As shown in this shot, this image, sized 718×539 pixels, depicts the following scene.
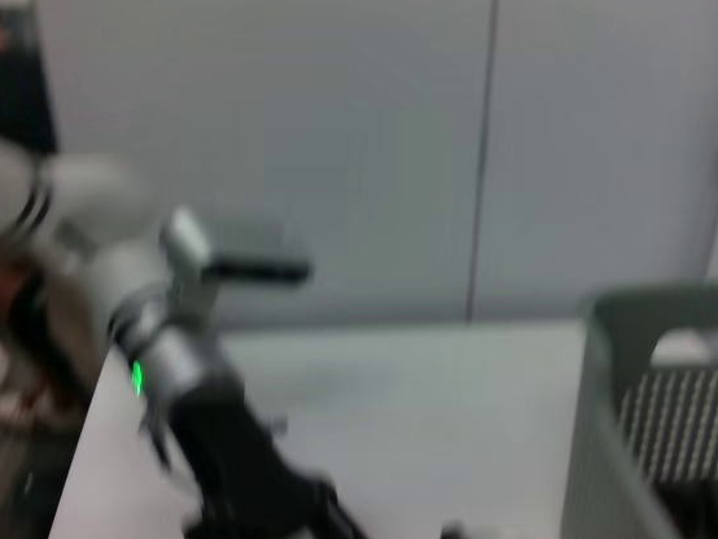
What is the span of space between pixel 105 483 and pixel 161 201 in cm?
27.2

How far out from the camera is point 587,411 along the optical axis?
1.475 ft

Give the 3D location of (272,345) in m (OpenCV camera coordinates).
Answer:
(-0.092, 0.081, 0.833)

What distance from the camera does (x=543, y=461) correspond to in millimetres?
666

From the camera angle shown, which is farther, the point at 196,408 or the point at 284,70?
the point at 284,70

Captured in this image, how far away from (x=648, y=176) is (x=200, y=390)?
53.6cm

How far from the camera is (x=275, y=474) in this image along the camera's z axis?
0.48 metres

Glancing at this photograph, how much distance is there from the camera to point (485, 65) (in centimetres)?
73.7

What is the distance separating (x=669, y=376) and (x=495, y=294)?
0.33m

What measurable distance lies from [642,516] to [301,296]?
0.50 metres

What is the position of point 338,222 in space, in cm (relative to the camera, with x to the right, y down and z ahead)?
(-2.0, -4.8, 79.6)

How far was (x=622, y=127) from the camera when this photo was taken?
0.78 metres

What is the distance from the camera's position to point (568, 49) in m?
0.74

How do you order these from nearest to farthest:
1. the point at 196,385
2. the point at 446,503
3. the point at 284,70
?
the point at 196,385
the point at 446,503
the point at 284,70

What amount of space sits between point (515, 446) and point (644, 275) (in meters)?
0.29

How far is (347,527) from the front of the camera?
1.642 feet

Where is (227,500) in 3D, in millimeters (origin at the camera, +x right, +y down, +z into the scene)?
(-77, 136, 464)

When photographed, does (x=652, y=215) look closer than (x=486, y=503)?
No

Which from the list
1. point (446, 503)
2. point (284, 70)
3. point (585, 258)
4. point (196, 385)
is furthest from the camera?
point (585, 258)

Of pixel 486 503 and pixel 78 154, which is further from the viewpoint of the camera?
pixel 78 154

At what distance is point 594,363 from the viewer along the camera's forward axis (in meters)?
0.46

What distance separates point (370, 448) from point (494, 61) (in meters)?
0.37

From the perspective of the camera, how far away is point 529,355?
0.82 meters
